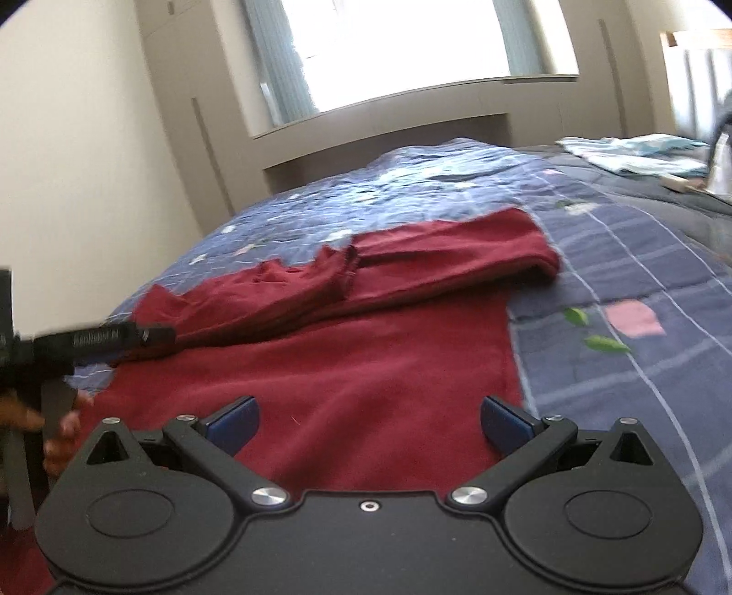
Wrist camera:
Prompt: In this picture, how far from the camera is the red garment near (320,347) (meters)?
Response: Roughly 0.245 meters

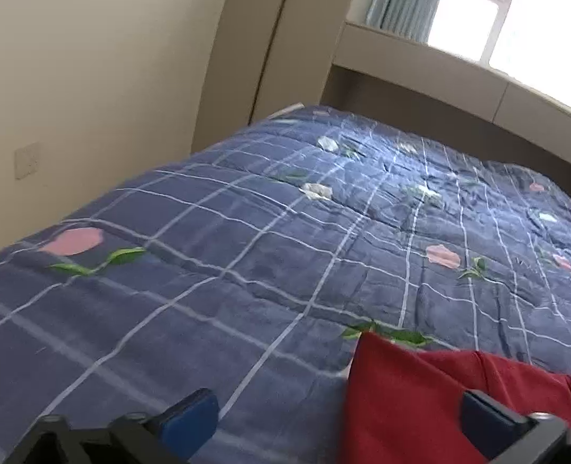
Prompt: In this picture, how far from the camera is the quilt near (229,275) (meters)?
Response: Roughly 0.267 meters

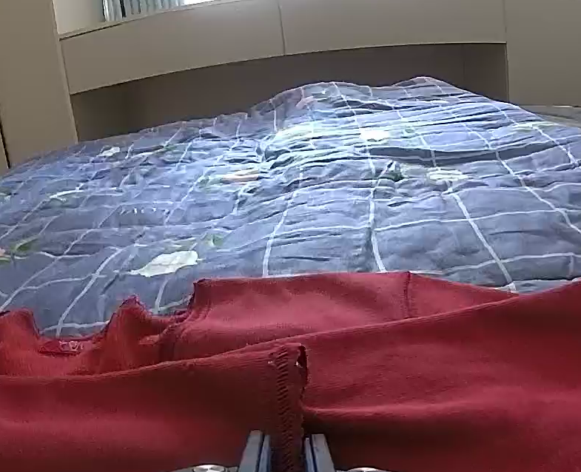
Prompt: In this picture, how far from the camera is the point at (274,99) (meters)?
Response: Roughly 1.147 meters

